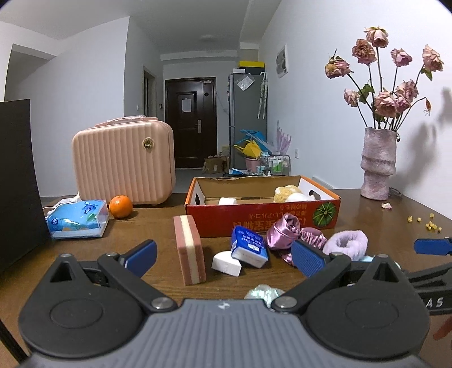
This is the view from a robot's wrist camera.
Suppose this photo were printed on window glass so it reads correctly from indoors. Seen from outdoors, is the white foam block located at column 223, row 262 to the left or right of the vase?
1: left 2: right
2
Shove the white foam block located at column 223, row 262 away from the vase: does it go left or right in this picture?
1: right 2: left
2
Which one would leave more free room on a small plate if set down on it, the vase or the white foam block located at column 223, row 262?
1: the vase 2: the white foam block
2
If an editor dragged the two together until they overlapped, respecting occlusion by depth, which of the vase or the white foam block located at column 223, row 262 would get covered?
1: the white foam block 2: the vase
2
If a point cloud filter discards everything beyond a cutoff distance, which of the white foam block located at column 223, row 262 or the vase could survive while the other is cut?
1: the vase 2: the white foam block
2
Which would use up less space in a suitcase: the white foam block located at column 223, row 262 or the vase?
1: the vase 2: the white foam block
2
